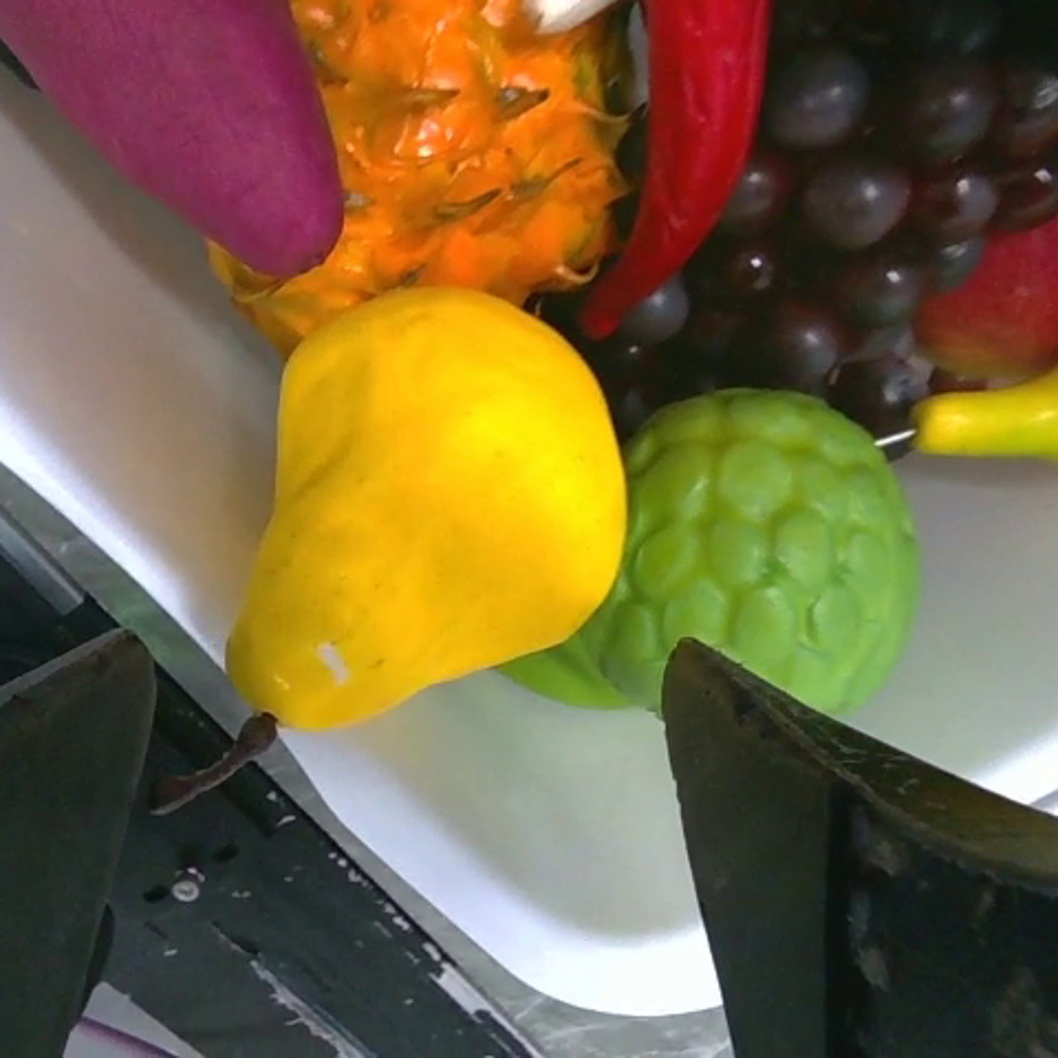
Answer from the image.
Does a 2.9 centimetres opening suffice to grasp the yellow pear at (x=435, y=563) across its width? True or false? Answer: False.
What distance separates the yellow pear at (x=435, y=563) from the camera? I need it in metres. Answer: 0.151 metres.
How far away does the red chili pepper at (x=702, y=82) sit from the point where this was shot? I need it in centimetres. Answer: 16.4 centimetres.
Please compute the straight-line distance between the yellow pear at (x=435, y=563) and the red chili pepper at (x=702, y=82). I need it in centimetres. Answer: 9.5 centimetres.
